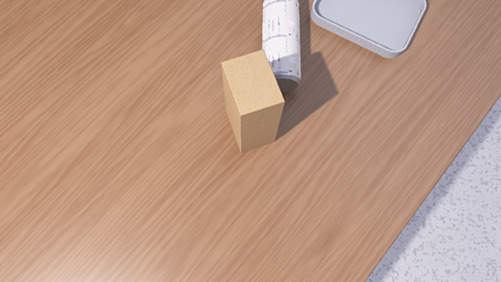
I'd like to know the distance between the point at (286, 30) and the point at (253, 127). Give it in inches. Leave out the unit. 6.6
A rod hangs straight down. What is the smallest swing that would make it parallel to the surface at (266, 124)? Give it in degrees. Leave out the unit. 0
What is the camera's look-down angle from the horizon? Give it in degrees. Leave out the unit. 73
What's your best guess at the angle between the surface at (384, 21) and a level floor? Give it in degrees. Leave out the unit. 0
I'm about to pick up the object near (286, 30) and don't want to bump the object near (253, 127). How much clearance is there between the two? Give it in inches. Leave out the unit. 0.6
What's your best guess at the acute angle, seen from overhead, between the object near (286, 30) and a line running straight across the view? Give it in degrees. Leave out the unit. 89
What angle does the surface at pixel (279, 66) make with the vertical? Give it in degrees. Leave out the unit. 79
